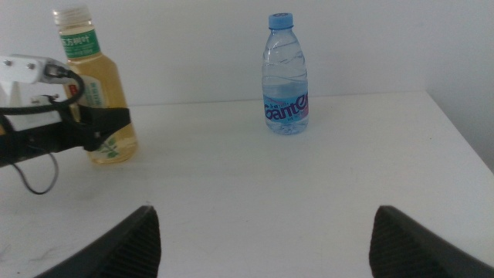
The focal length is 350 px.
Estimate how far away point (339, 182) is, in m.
0.41
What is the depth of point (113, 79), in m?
0.43
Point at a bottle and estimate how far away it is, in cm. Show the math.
Position in the image: (285, 91)
Edges: (262, 74), (306, 73)
Span in the image = √((306 − 262)² + (74 − 73)²) = 44 px
Physical span ≈ 6.1 cm
Distance from the camera = focal length × physical span ÷ span in the image = 350 × 6.1 ÷ 44 = 48.5 cm
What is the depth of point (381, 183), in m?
0.40
